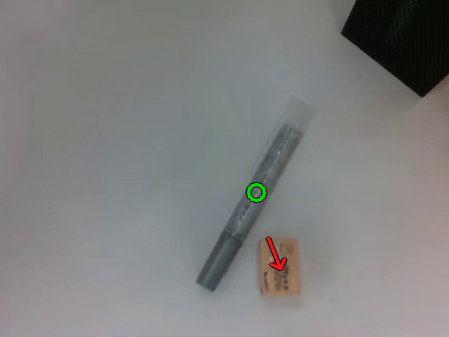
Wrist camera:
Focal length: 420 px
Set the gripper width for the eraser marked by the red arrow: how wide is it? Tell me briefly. Somewhere near 2.2 cm.
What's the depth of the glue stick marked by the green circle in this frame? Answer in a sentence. The depth is 26.3 cm.
